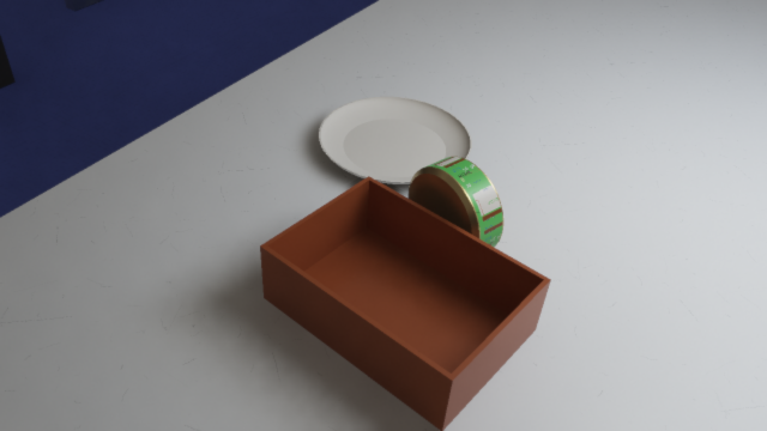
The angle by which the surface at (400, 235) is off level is 90 degrees.
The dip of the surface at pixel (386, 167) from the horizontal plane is 0 degrees.
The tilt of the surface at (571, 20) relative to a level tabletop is 0 degrees.
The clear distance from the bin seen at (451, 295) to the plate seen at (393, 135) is 49 mm.
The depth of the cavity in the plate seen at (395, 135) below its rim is 13 mm.
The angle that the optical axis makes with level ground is 40 degrees.
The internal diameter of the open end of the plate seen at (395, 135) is 152 mm.
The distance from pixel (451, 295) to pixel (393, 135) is 230 mm.
